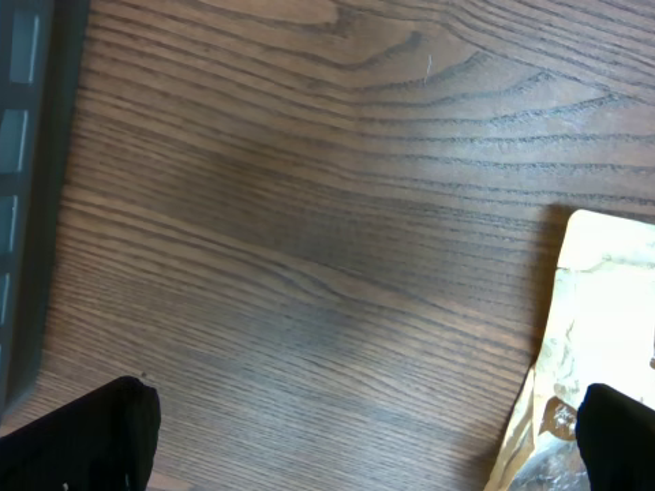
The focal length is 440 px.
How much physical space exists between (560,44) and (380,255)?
13.1 centimetres

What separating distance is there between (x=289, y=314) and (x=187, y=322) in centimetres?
5.9

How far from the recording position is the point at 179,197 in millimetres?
238

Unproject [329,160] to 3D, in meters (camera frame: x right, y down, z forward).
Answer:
(0.002, -0.043, 0.222)

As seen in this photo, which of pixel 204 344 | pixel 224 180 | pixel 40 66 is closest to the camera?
pixel 40 66

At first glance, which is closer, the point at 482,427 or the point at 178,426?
the point at 482,427

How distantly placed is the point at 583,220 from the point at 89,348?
0.898 ft

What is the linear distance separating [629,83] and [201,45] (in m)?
0.204

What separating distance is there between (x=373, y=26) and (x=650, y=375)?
20.1cm

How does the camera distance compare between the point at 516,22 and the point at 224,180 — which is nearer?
the point at 516,22

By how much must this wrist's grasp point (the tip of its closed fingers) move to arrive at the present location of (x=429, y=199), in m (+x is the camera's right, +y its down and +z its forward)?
(0.044, -0.057, 0.125)

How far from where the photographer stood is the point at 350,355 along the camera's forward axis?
245 millimetres

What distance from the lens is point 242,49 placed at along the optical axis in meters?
0.217

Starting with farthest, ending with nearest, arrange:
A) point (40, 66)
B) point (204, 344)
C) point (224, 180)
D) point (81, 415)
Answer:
point (204, 344) > point (224, 180) > point (40, 66) > point (81, 415)

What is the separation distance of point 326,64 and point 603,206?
0.152 metres

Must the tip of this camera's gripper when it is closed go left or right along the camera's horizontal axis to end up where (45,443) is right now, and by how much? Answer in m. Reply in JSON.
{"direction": "left", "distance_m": 0.049}

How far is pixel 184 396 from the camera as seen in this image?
10.50 inches

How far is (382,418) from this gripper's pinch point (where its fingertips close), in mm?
171

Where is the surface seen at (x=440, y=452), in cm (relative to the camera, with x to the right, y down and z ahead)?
(6.6, 12.0, 25.1)

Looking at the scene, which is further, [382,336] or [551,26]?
[382,336]

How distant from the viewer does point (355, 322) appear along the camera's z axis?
0.240 metres

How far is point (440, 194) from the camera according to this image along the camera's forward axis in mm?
218

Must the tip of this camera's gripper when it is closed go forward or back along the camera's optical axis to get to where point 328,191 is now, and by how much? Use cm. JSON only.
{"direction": "forward", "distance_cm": 13.1}

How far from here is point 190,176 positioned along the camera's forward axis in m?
0.235

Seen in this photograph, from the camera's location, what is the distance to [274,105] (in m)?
0.220

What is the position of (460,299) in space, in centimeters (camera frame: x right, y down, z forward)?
(7.0, 2.8, 22.9)

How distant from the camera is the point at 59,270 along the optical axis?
0.258 m
